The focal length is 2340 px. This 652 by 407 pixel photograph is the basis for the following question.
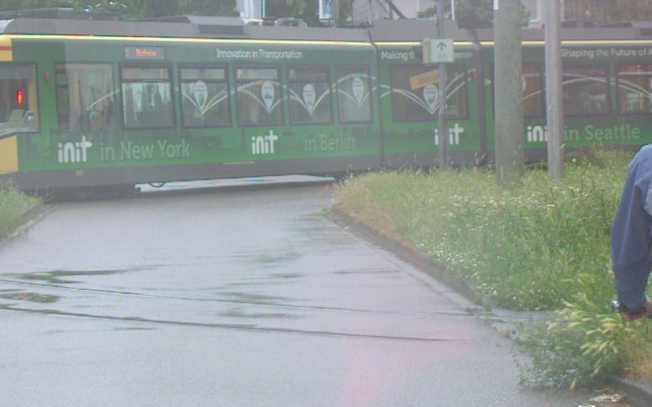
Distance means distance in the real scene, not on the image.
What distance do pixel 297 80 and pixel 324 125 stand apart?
1239 millimetres

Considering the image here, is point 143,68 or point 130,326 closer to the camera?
point 130,326

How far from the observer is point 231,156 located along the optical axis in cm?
4531

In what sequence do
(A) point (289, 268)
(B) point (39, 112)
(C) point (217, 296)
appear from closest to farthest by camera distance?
(C) point (217, 296) < (A) point (289, 268) < (B) point (39, 112)

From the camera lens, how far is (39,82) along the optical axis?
4239 centimetres

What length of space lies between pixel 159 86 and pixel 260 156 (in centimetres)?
341

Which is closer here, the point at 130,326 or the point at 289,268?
the point at 130,326

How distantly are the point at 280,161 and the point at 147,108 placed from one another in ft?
14.2

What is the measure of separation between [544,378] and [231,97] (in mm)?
33381

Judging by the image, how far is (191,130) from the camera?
4430cm

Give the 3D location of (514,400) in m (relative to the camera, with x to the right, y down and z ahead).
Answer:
(0.95, 0.99, 11.86)

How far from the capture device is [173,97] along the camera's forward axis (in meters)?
43.8

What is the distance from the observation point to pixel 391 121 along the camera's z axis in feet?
163

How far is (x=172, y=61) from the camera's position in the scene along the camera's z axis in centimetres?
4385

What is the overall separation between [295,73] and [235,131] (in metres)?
2.44

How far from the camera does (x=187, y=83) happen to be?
1738 inches

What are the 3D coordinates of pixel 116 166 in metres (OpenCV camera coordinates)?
(-3.81, -0.67, 42.54)

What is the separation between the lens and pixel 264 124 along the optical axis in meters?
46.3

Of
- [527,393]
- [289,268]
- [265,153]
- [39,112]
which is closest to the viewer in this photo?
[527,393]

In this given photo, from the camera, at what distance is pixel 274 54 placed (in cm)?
4652

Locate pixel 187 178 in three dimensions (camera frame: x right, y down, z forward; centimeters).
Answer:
(-264, -46, 4446)

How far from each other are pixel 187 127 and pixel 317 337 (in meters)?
29.2

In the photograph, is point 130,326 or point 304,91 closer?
point 130,326
